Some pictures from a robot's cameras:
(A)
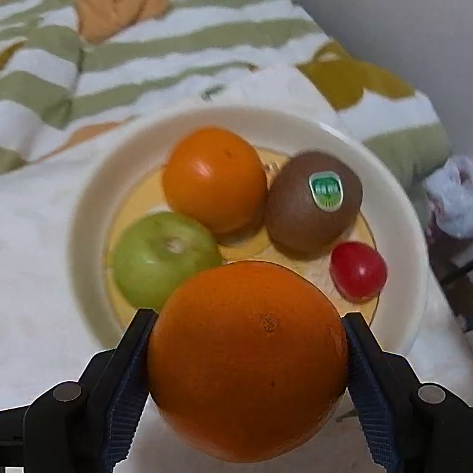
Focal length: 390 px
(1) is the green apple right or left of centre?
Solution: left
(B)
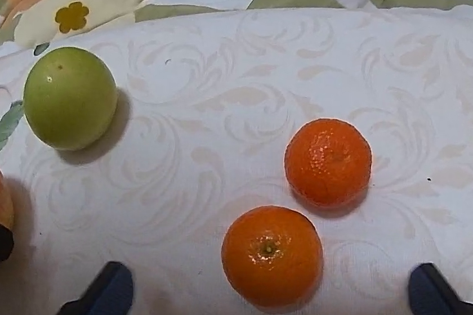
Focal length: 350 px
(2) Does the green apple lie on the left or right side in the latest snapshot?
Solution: left
